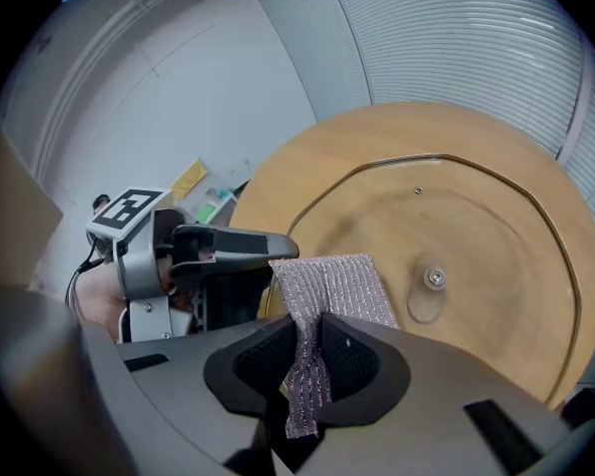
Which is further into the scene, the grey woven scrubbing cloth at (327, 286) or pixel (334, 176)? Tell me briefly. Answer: For the grey woven scrubbing cloth at (327, 286) versus pixel (334, 176), the deeper object is pixel (334, 176).
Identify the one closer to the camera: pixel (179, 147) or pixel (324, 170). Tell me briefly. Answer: Of pixel (324, 170) and pixel (179, 147), the one nearer the lens is pixel (324, 170).
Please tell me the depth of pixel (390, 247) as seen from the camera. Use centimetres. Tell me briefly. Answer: In camera coordinates, pixel (390, 247) has a depth of 17.3 cm.
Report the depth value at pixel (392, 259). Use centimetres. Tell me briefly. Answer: The camera is separated from pixel (392, 259) by 16.5 cm.
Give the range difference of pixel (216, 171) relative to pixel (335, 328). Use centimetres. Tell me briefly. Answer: The distance from the camera to pixel (216, 171) exceeds that to pixel (335, 328) by 180.6 cm.
